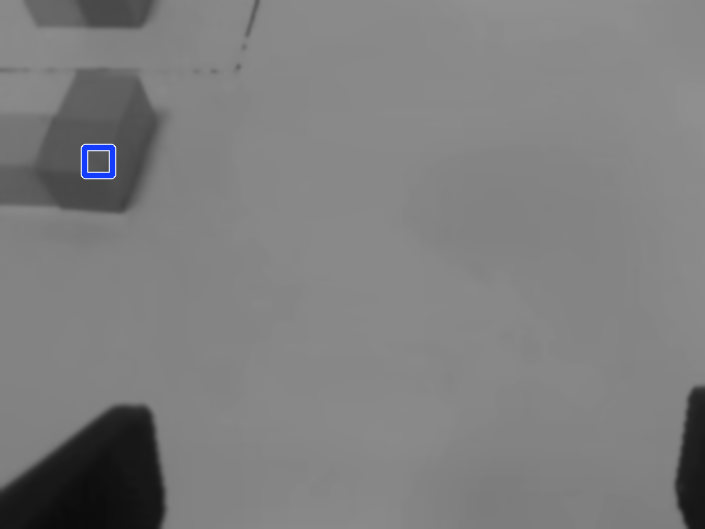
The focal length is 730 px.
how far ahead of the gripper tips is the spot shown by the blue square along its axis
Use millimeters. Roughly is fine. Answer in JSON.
{"estimate_mm": 311}
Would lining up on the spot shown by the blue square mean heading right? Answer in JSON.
{"estimate": false}
